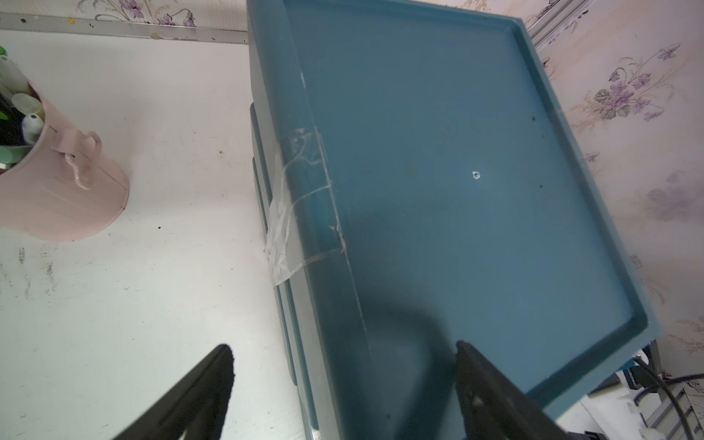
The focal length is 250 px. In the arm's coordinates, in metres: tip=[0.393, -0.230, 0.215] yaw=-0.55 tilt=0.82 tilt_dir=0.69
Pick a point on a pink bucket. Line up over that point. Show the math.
Pink bucket: pixel (64, 191)
Spot straight below the gripper: (347, 356)
Offset right in the picture: about -0.183 m
Offset up in the picture: about 0.096 m
Picture right, in the arm's axes = (cos(yaw), sin(yaw)) = (cos(-0.55), sin(-0.55)) = (0.853, -0.523)
Picture up, in the arm's axes = (-sin(yaw), cos(yaw)) = (0.523, 0.853)
Move = offset right * picture right + offset up * picture up = -0.183 * (0.853, -0.523) + 0.096 * (0.523, 0.853) = (-0.106, 0.178) m
New position = tip + move = (0.393, -0.230) + (-0.106, 0.178) = (0.287, -0.052) m
Distance to move = sqrt((-0.106)^2 + 0.178^2) = 0.207 m
Lined up before the move (within 0.02 m)? 0.207 >= 0.02, so no
